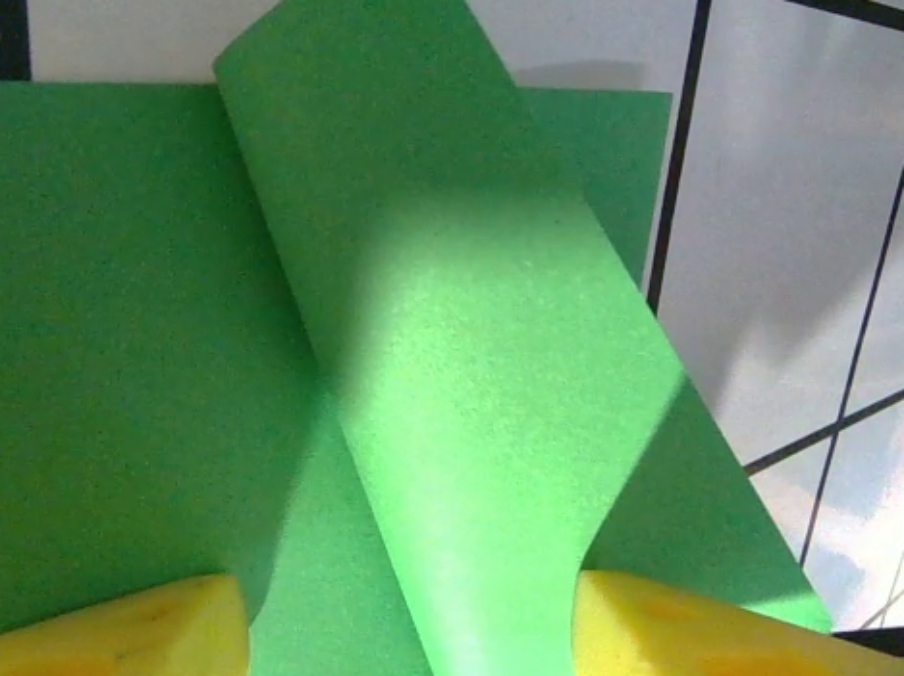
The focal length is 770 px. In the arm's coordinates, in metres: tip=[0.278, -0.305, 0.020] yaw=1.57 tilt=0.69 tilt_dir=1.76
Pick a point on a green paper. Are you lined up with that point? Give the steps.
Green paper: at (504, 372)
Going straight down, the gripper lands at: (399, 605)
Gap right in the picture ~ 0.007 m
Gap up in the picture ~ 0.032 m
Picture right, in the arm's axes = (cos(yaw), sin(yaw)) = (cos(1.57), sin(1.57)) = (0.001, 1.000)
Picture up, in the arm's axes = (-sin(yaw), cos(yaw)) = (-1.000, 0.001)
Move = gap right * picture right + gap up * picture up = 0.007 * (0.001, 1.000) + 0.032 * (-1.000, 0.001) = (-0.032, 0.007) m
Goal = tip + move = (0.278, -0.305) + (-0.032, 0.007) = (0.246, -0.298) m
Length of the move = sqrt((-0.032)**2 + 0.007**2) = 0.033 m
Lined up (within 0.02 m)? 0.033 >= 0.02, so no
